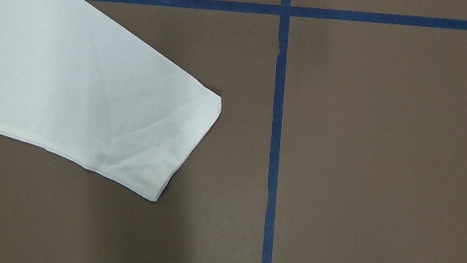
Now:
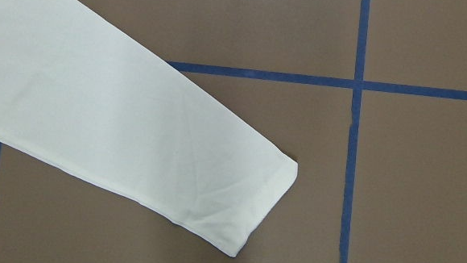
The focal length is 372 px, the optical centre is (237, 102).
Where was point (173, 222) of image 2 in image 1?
[86, 168]
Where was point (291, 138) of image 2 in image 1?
[214, 71]
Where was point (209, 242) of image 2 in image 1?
[127, 187]
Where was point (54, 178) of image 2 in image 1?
out of view
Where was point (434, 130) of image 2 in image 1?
[364, 57]
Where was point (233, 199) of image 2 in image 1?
[152, 140]
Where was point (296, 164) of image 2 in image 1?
[220, 98]
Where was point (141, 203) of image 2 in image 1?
[48, 149]
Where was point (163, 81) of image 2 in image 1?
[66, 11]
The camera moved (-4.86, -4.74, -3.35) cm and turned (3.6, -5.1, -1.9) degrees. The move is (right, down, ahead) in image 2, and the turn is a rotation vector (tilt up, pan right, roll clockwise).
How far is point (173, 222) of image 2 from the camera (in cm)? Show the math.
Match in image 1: (86, 168)
Lens distortion: small
Corrected for the turn = (86, 168) rotated by (-3.6, 5.1, 1.9) degrees = (119, 185)
Parallax in x = 119 - 173 = -54 px
Pixels from centre = 119 - 237 = -118 px
Depth = (focal length * move right - pixels from centre * move ahead) / parallax = (372 * (-4.86) - (-118) * (-3.35)) / (-54) = (-1807.92 - 395.3) / (-54) = -2203.22 / (-54) = 40.8 cm
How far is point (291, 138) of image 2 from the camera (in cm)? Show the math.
Match in image 1: (214, 71)
Lens distortion: small
Corrected for the turn = (214, 71) rotated by (-3.6, 5.1, 1.9) degrees = (248, 94)
Parallax in y = 94 - 138 = -44 px
Pixels from centre = 94 - 102 = -8 px
Depth = (focal length * move down - pixels from centre * move ahead) / parallax = (372 * (-4.74) - (-8) * (-3.35)) / (-44) = (-1763.28 - 26.8) / (-44) = -1790.08 / (-44) = 40.7 cm
